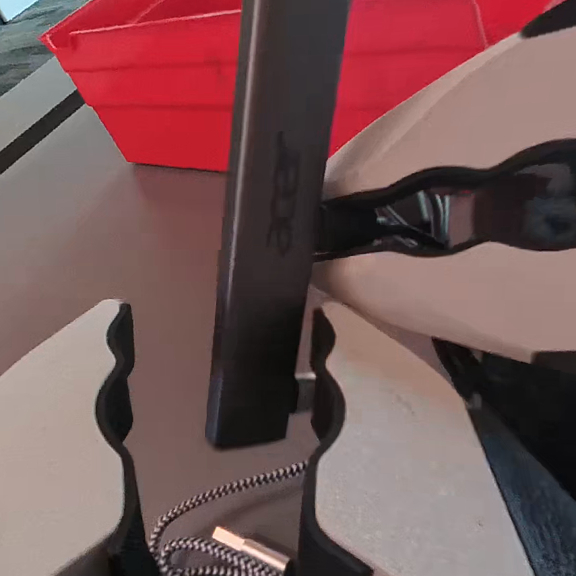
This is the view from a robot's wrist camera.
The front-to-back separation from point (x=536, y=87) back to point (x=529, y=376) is 71 mm.
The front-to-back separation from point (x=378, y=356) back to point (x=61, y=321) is 189 mm.
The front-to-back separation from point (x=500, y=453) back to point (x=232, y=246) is 25 mm.
